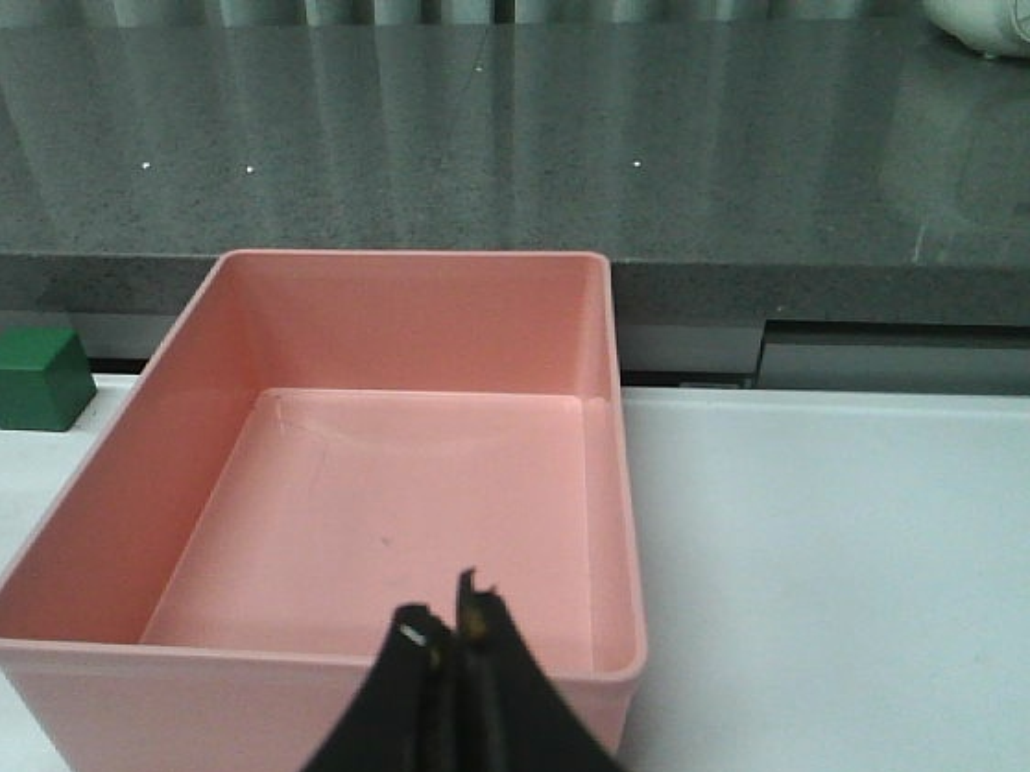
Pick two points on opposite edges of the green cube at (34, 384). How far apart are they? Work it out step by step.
Actual size ~ 6.5 cm
Edge pixels: (34, 329), (34, 429)
Size in the image = 429 - 329 = 100 px
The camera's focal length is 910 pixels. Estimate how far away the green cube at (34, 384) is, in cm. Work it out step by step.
Depth = focal length * actual size / size in the image = 910 * 6.5 / 100 = 59.1 cm
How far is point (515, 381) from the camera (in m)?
0.595
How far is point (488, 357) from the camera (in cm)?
58.7
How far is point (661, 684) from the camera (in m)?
0.419
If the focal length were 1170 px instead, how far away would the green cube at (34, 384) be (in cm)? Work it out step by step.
Depth = focal length * actual size / size in the image = 1170 * 6.5 / 100 = 76.0 cm
